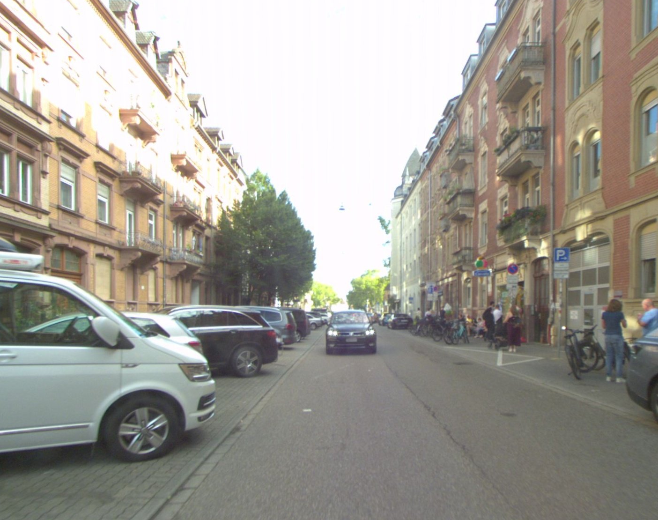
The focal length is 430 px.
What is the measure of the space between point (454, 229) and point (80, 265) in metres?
23.7

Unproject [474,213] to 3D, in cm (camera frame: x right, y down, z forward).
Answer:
(926, -281, 2708)

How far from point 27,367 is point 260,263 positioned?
99.4ft

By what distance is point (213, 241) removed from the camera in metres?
39.2

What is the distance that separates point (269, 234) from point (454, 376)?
25715 mm

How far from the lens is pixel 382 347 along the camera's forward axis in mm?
18751

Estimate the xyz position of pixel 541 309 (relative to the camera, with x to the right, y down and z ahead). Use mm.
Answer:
(9153, 2156, 17767)

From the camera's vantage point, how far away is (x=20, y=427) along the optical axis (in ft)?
12.2

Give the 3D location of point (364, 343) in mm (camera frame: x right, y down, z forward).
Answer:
(1306, 3039, 15136)

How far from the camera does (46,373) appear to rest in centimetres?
391

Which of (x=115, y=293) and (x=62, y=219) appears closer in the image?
(x=62, y=219)

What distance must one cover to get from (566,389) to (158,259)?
22855 millimetres

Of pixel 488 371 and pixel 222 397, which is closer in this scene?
pixel 222 397

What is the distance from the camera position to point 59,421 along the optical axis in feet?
12.7

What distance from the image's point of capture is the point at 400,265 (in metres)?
63.2

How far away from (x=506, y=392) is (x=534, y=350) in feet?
28.9

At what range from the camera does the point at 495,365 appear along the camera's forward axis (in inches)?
473

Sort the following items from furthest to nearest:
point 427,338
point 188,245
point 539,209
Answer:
point 188,245 → point 427,338 → point 539,209

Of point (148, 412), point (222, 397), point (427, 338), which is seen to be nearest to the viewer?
point (148, 412)

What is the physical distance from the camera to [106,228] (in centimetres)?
2195

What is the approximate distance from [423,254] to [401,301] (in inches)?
908

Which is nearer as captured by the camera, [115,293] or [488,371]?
[488,371]

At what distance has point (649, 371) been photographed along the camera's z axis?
4.76 metres
